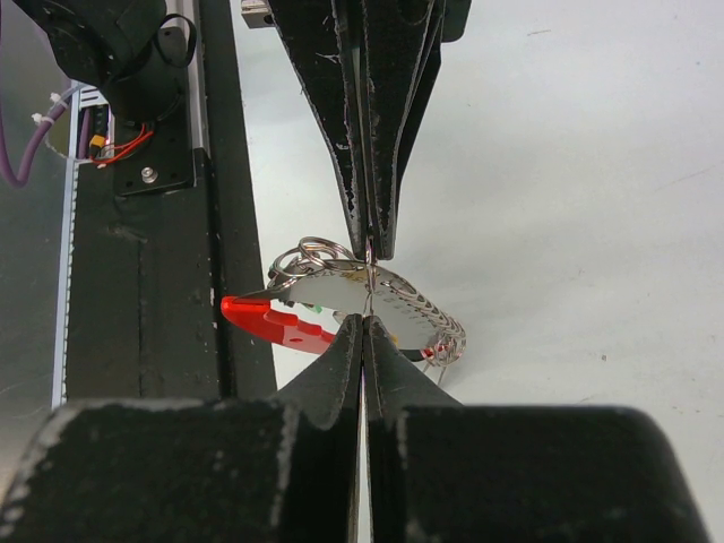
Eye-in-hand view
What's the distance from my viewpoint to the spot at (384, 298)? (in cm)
21.1 cm
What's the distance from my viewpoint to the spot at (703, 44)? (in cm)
43.5 cm
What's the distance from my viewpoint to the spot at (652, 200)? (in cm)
37.7 cm
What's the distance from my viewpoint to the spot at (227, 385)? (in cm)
33.9 cm
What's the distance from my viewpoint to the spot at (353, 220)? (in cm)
17.3 cm
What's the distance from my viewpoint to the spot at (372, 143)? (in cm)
14.9 cm
